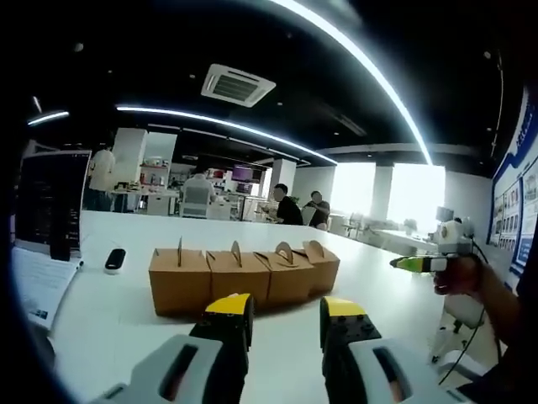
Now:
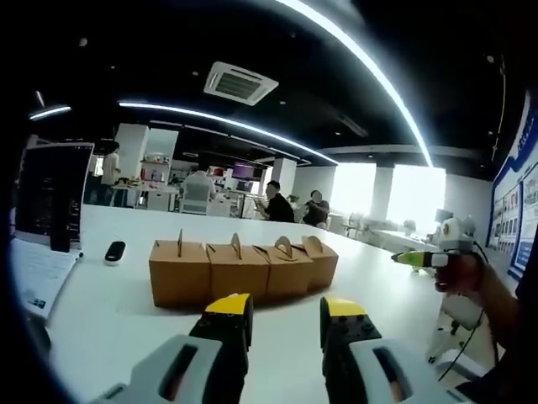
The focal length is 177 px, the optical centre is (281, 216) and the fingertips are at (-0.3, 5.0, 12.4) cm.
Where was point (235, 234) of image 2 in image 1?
[235, 241]
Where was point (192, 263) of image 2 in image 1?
[193, 273]
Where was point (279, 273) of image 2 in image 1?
[280, 280]
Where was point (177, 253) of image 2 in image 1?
[177, 263]
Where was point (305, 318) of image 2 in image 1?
[306, 323]
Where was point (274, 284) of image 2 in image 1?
[275, 290]
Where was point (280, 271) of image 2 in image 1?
[281, 278]
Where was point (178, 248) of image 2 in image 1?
[178, 257]
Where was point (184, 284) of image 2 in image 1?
[185, 293]
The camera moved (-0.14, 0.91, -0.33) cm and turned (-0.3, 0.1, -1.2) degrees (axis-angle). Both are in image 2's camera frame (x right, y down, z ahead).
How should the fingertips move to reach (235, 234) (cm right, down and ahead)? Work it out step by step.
Match in image 1: (235, 241)
Lens distortion: small
Corrected for the turn = (235, 241) rotated by (0.3, -0.1, 1.2) degrees = (234, 239)
Parallax in y = 239 - 234 = 5 px, too small to triangulate
Depth ~ 30.7 cm
Right of the camera ~ -8.3 cm
Down from the camera ~ 3.2 cm
Offset = (right, down, depth) - fingertips = (-8.3, 3.2, 30.7) - (-0.3, 5.0, 12.4) = (-8.0, -1.8, 18.3) cm
Would the fingertips close on that exact spot? no
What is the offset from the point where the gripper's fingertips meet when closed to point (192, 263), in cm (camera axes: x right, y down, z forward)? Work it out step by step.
Match in image 1: (193, 273)
Lens distortion: too large to triangulate
Depth ~ 22.6 cm
Right of the camera ~ -12.9 cm
Down from the camera ~ 6.9 cm
Offset = (right, down, depth) - fingertips = (-12.9, 6.9, 22.6) - (-0.3, 5.0, 12.4) = (-12.6, 1.9, 10.2) cm
Would the fingertips close on that exact spot? no
